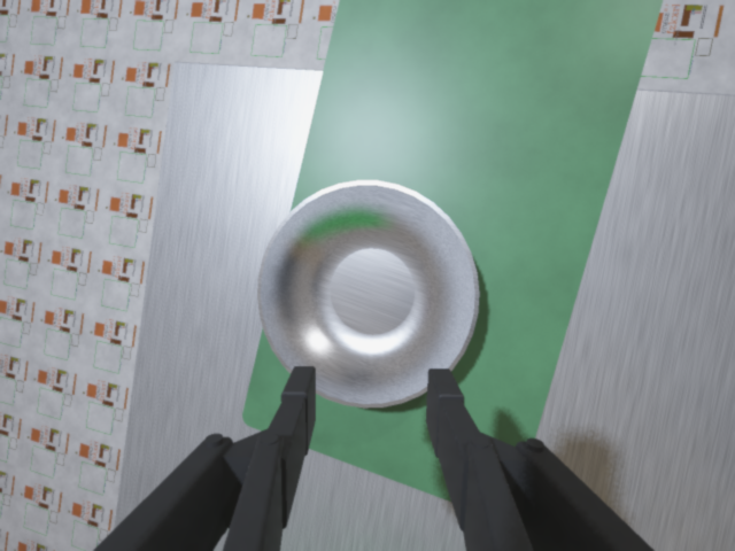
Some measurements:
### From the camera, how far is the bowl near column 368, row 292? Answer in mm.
334 millimetres

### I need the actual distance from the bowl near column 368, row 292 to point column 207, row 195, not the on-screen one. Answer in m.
0.181 metres

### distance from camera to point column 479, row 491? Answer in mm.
90 millimetres

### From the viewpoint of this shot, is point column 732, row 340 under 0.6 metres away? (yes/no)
yes

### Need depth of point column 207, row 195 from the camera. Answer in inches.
14.7 inches

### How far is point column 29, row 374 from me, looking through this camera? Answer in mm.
1302 millimetres

